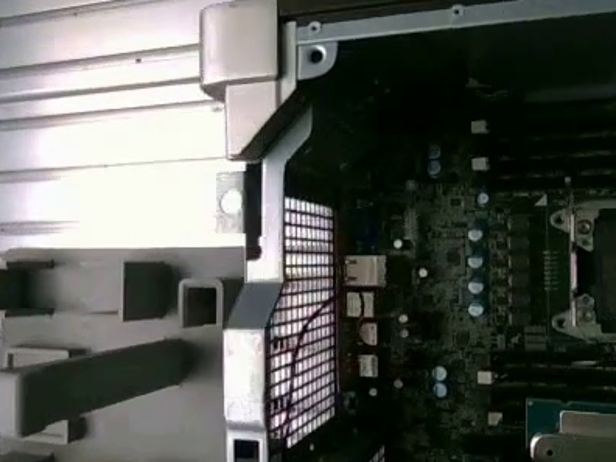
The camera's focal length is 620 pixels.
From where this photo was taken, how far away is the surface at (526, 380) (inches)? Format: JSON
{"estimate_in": 12.0}
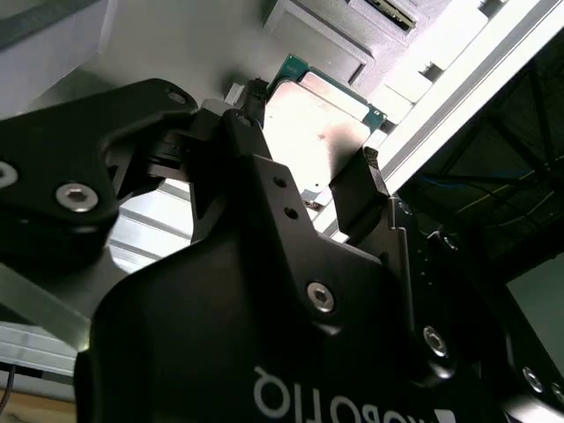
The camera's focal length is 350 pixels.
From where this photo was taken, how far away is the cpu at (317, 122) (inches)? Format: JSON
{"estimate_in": 5.8}
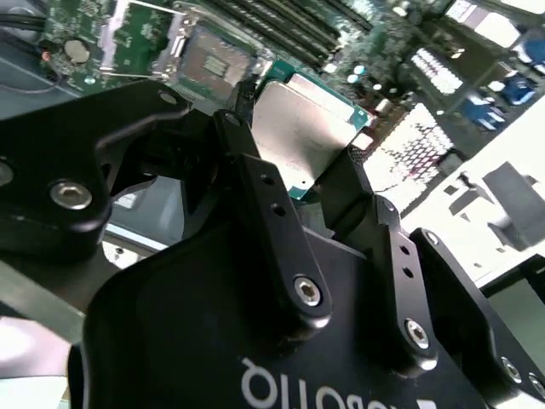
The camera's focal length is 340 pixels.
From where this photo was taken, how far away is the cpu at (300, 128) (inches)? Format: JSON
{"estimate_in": 5.9}
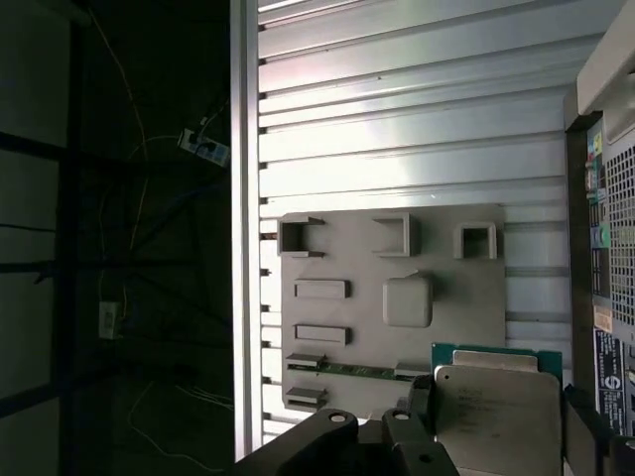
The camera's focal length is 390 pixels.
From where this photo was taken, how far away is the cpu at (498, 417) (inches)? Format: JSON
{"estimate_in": 5.8}
